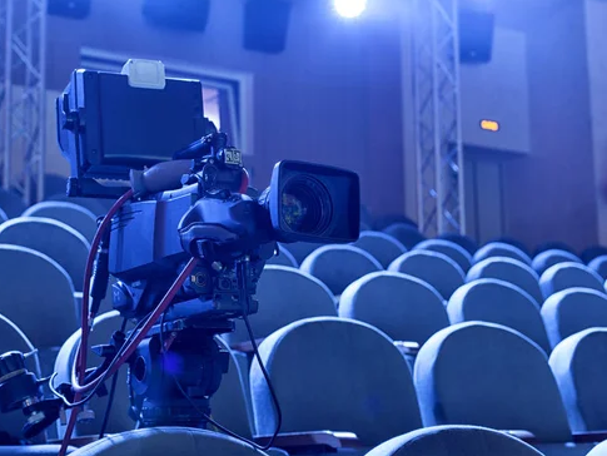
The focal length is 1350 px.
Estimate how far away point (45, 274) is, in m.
4.748
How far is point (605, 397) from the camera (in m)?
4.760
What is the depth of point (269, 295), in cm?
508.5
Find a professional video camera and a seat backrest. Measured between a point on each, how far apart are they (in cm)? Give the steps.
Professional video camera: pixel (172, 241), depth ≈ 291.3 cm
Seat backrest: pixel (334, 381), depth ≈ 418.1 cm
Offset in the image plane ≈ 63.7 cm
Depth offset = 418.1 - 291.3 = 126.8 cm
Straight-line distance = √(offset in the image plane² + depth offset²) = √(63.7² + 126.8²) = 141.9 cm
